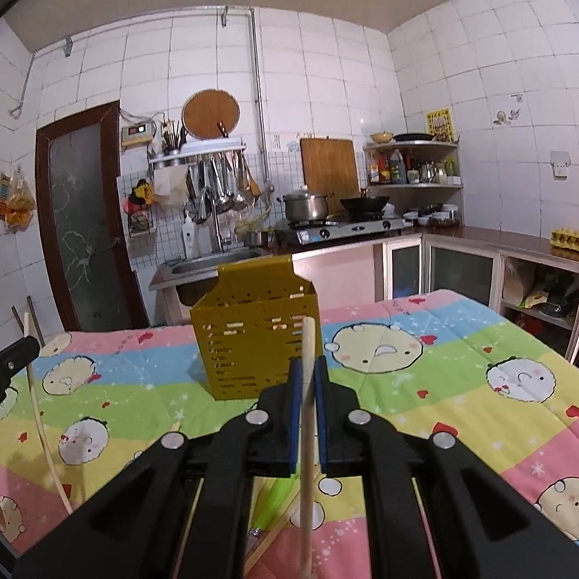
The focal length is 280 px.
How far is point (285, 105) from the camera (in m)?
1.578
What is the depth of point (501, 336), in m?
0.345
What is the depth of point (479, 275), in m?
1.266
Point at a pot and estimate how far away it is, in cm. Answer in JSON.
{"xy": [303, 205], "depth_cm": 142.0}
